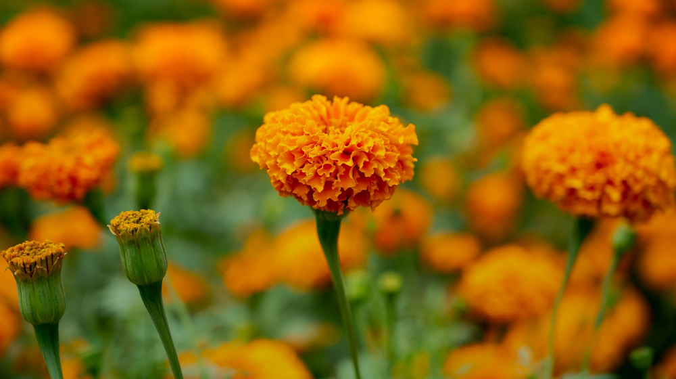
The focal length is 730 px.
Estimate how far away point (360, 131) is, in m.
0.282
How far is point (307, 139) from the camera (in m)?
0.280
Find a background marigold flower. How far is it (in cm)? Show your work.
Position in the image: (334, 153)
Endpoints: (252, 147), (414, 159)
Apparent span = √((414 − 252)² + (159 − 147)²) = 162 px
Actual span ≈ 6.3 cm
Depth = focal length × actual span / apparent span = 730 × 6.3 / 162 = 28.4 cm
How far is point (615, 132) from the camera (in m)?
0.339
